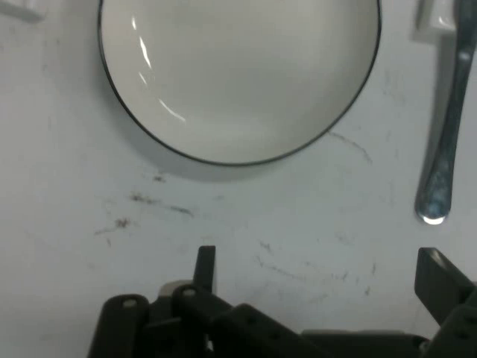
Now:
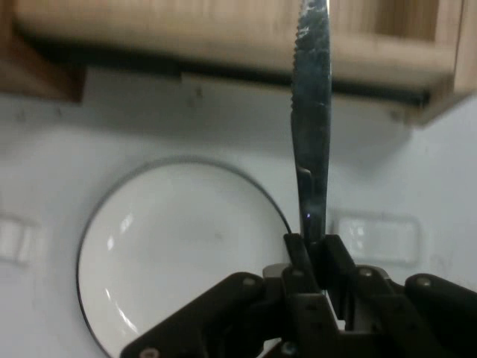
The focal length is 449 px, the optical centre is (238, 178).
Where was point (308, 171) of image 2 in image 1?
out of view
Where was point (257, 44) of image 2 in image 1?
out of view
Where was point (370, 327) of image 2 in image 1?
on the gripper
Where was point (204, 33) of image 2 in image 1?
out of view
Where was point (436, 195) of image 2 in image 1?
out of view
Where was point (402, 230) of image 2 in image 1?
out of view
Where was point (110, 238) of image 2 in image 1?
out of view
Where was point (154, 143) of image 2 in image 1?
out of view
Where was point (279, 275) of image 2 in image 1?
on the gripper
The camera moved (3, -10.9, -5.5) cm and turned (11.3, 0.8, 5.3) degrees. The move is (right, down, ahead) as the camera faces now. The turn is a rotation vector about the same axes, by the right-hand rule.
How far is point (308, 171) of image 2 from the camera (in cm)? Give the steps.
In image 1: out of view, so can't triangulate
Estimated depth ≈ 17.2 cm
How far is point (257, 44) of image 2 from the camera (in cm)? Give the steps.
In image 1: out of view, so can't triangulate
Estimated depth ≈ 29.5 cm
